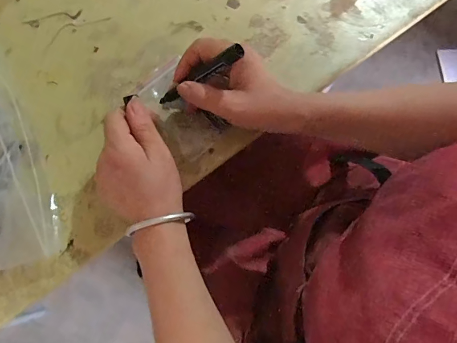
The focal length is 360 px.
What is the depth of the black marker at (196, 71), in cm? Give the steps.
Edges: (159, 100), (244, 49)
Actual span across the line of sight ~ 10.1 cm
Span in pixels = sqrt((244 - 159)**2 + (100 - 49)**2) = 99 px
Depth = focal length * actual span / span in pixels = 360 * 10.1 / 99 = 36.7 cm
